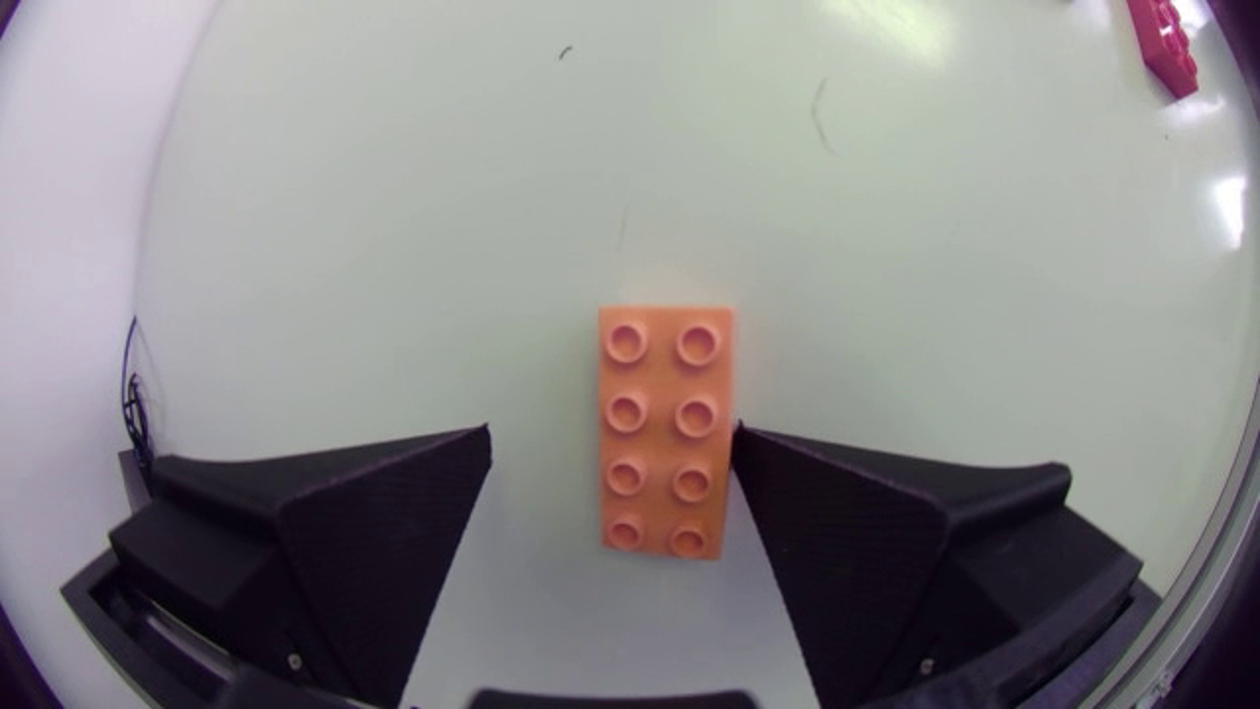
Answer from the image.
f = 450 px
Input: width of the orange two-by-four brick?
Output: 3.1 centimetres
